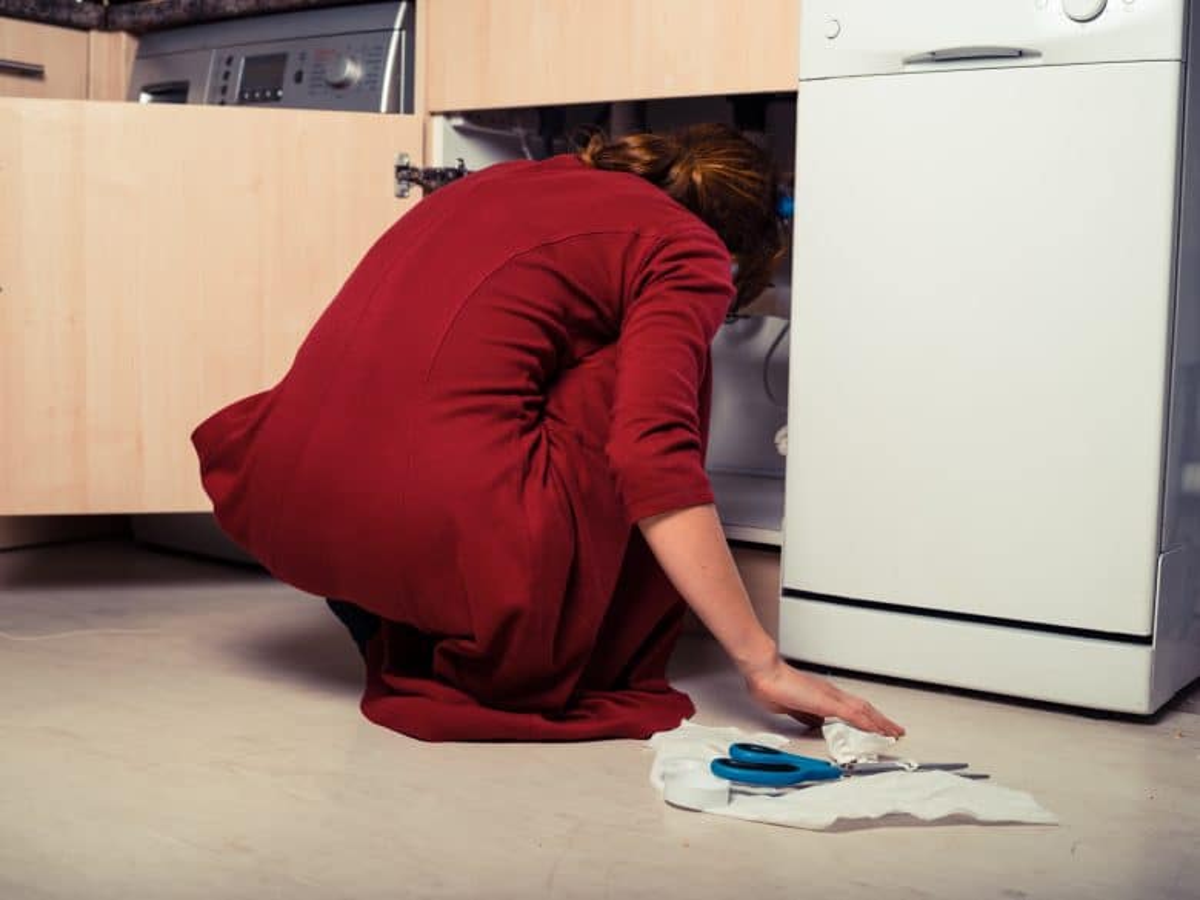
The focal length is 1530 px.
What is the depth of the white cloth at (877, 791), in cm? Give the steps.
Edges: (653, 786), (1029, 794)
Actual span across the view ~ 32.8 cm
Span in the image = sqrt((1029 - 653)**2 + (794 - 786)**2) = 376 px
Depth = focal length * actual span / span in the image = 1530 * 32.8 / 376 = 133.5 cm
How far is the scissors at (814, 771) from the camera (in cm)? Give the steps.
Edges: (728, 754), (987, 778)
Actual span across the view ~ 23.1 cm
Span in the image = sqrt((987 - 728)**2 + (778 - 754)**2) = 260 px
Depth = focal length * actual span / span in the image = 1530 * 23.1 / 260 = 135.9 cm
